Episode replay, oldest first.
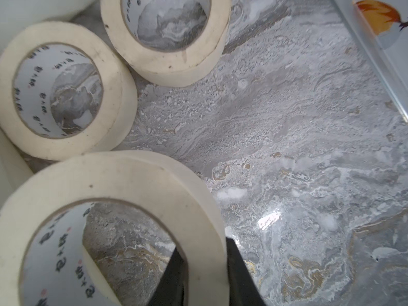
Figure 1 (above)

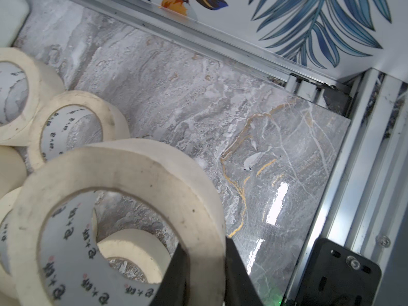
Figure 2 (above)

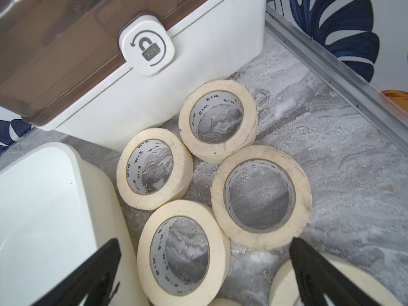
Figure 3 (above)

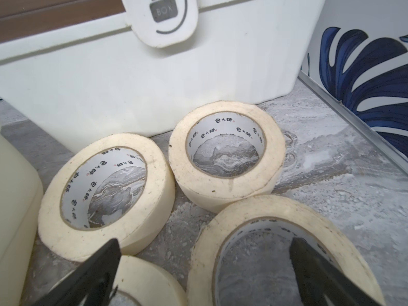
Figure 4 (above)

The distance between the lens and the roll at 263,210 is 13.1 cm.
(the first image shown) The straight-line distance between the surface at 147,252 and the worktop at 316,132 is 22.7 cm.
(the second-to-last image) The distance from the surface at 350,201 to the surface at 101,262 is 25.2 cm.
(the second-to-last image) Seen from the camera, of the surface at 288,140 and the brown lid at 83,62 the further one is the surface at 288,140.
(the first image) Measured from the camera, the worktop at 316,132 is 19.2 cm away.
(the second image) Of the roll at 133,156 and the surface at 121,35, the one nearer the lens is the roll at 133,156.
